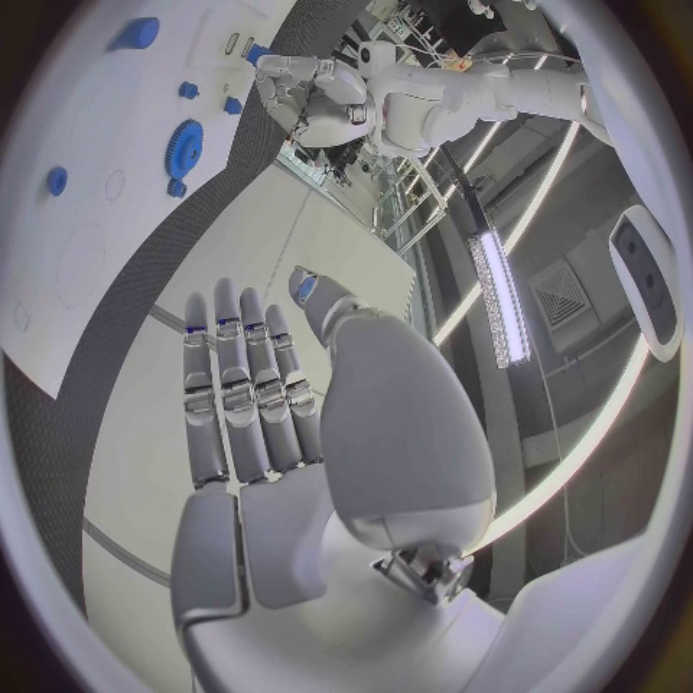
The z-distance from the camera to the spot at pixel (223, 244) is 1.02 metres.
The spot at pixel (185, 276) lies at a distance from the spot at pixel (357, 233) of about 1.17 metres.
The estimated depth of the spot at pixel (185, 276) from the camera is 0.95 metres.
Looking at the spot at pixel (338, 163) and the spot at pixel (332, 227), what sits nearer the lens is the spot at pixel (332, 227).
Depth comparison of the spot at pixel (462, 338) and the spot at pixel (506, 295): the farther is the spot at pixel (462, 338).
